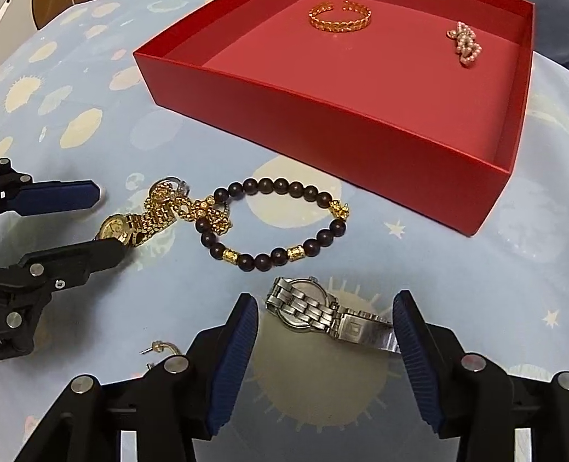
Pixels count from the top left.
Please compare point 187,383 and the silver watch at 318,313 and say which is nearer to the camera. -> Point 187,383
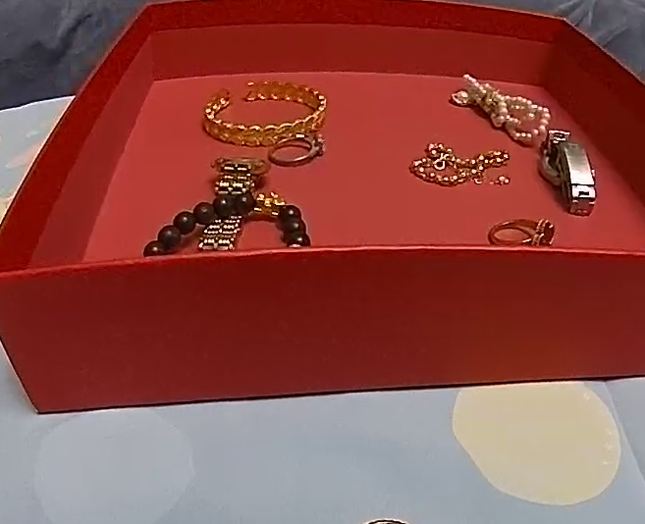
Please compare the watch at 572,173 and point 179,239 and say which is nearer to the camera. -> Point 179,239
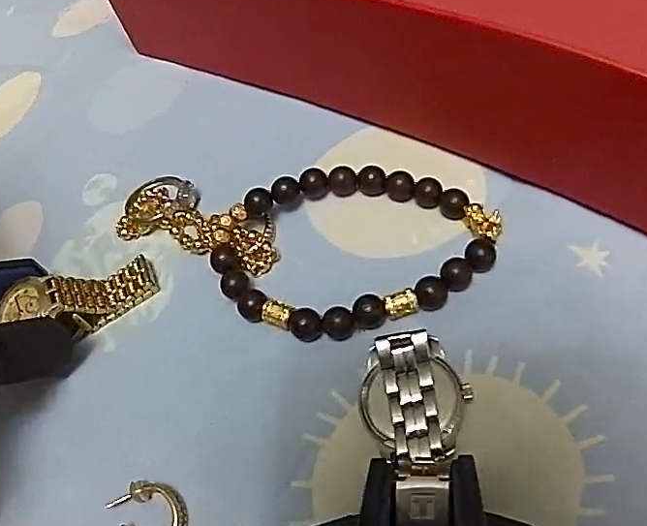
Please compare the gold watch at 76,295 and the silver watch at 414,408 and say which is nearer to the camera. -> The silver watch
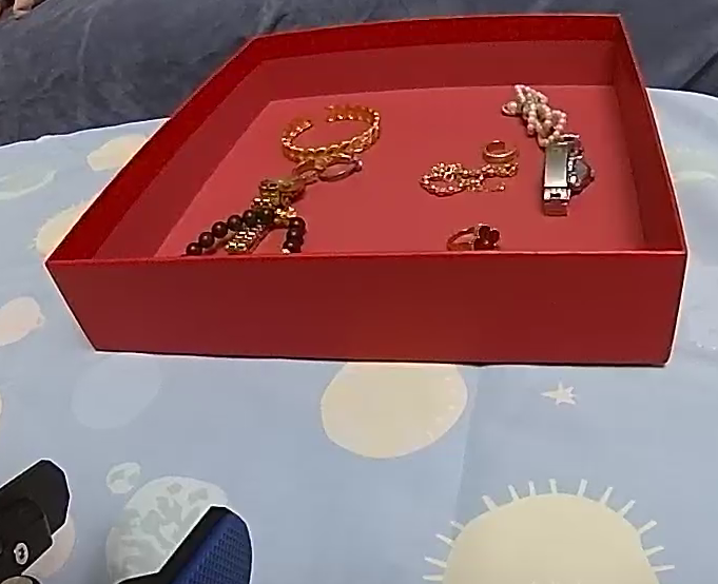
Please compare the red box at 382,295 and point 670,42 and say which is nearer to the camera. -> The red box at 382,295
